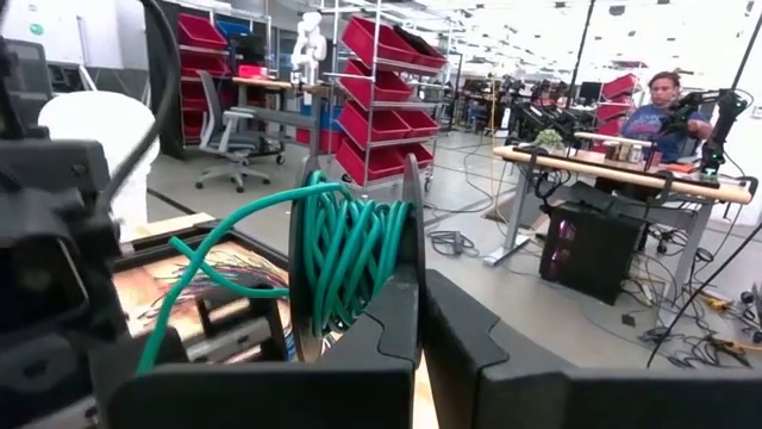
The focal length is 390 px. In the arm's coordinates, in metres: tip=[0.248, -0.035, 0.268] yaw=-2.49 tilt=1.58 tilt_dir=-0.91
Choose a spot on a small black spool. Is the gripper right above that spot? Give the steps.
Small black spool: pixel (411, 254)
Spot straight below the gripper: (419, 282)
Gap right in the picture ≈ -0.003 m
Gap up in the picture ≈ 0.003 m
Picture right, in the arm's axes = (cos(yaw), sin(yaw)) = (cos(-2.49), sin(-2.49)) = (-0.795, -0.606)
Picture up, in the arm's axes = (-sin(yaw), cos(yaw)) = (0.606, -0.795)
Move = gap right · picture right + gap up · picture up = -0.003 · (-0.795, -0.606) + 0.003 · (0.606, -0.795) = (0.004, -0.001) m
Target = tip + move = (0.248, -0.035) + (0.004, -0.001) = (0.252, -0.036) m
Distance to move = √(0.004² + (-0.001)²) = 0.004 m
Lined up (within 0.02 m)? 0.004 < 0.02, so yes
